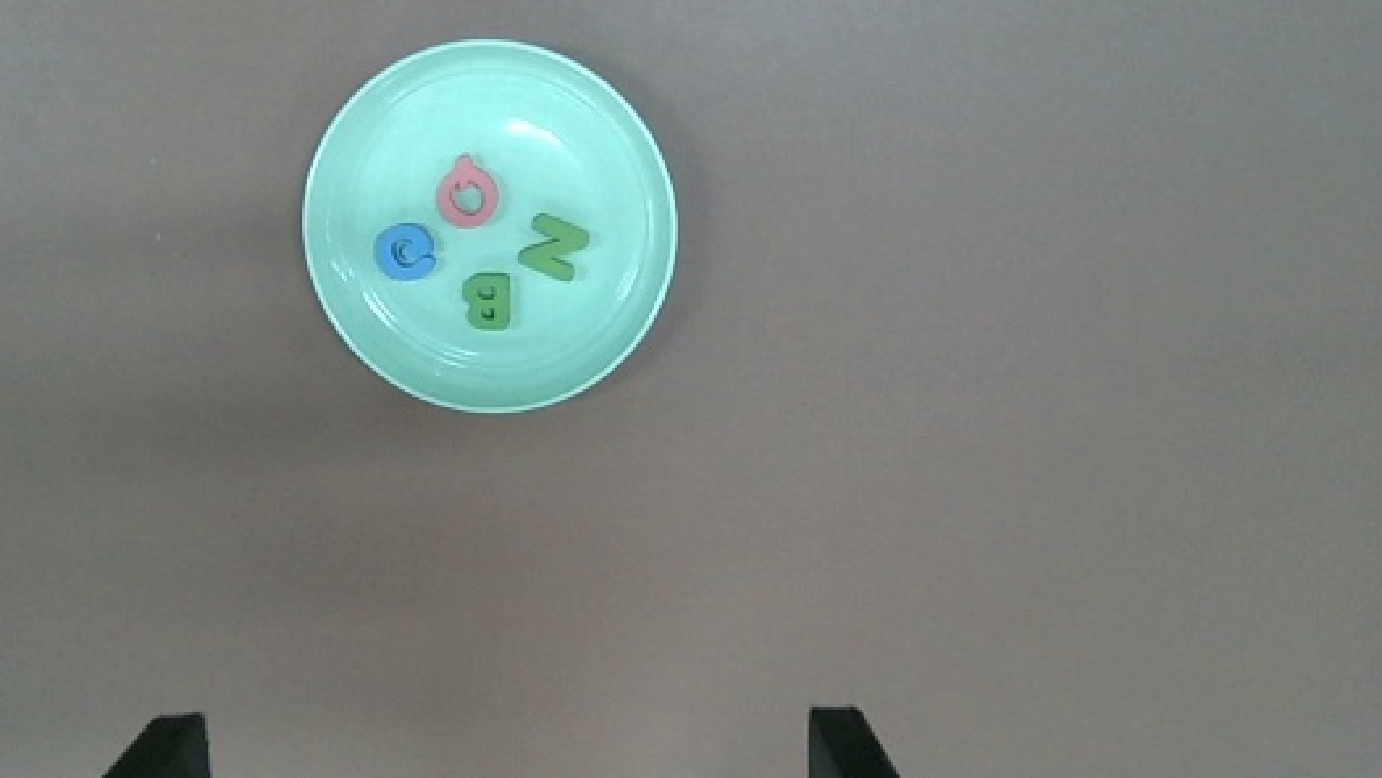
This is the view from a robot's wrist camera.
Question: What does the mint green plate measure across in centimetres? Leave out the unit.
Answer: 19.7

Question: what depth is the mint green plate at
Measure in centimetres. Leave out the unit.
Answer: 55.4

